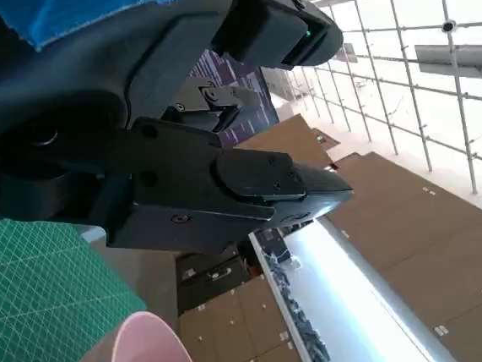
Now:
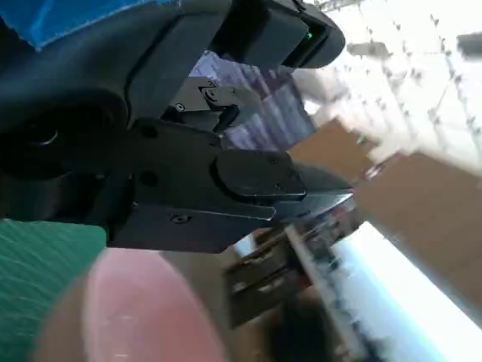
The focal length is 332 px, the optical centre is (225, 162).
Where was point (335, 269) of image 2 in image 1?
[285, 260]
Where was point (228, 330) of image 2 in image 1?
[177, 318]
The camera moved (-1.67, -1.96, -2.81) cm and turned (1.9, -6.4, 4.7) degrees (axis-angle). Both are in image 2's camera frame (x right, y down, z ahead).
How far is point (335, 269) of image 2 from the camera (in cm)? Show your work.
Match in image 1: (285, 260)
Lens distortion: small
Corrected for the turn = (285, 260) rotated by (-1.9, 6.4, -4.7) degrees = (334, 268)
Shift in x = 334 − 335 = -1 px, too small to triangulate
Depth by eye ≈ 276.3 cm
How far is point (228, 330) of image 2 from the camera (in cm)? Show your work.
Match in image 1: (177, 318)
Lens distortion: small
Corrected for the turn = (177, 318) rotated by (-1.9, 6.4, -4.7) degrees = (227, 332)
Shift in y = 332 − 330 = 2 px, too small to triangulate
Depth by eye ≈ 256.0 cm
